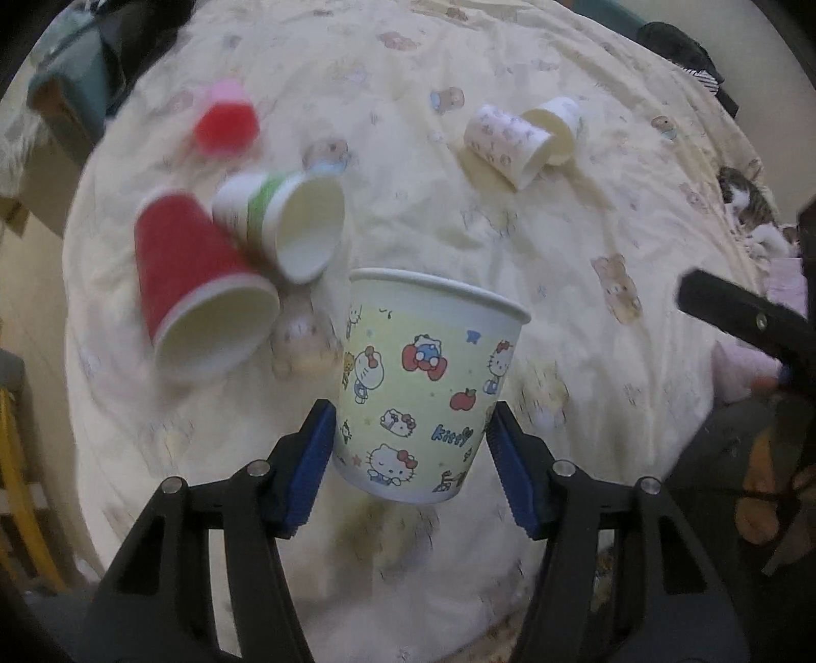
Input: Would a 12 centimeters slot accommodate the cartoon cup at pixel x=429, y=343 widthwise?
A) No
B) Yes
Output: B) Yes
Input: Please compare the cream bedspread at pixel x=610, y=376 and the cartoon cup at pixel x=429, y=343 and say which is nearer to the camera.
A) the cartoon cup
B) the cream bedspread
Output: A) the cartoon cup
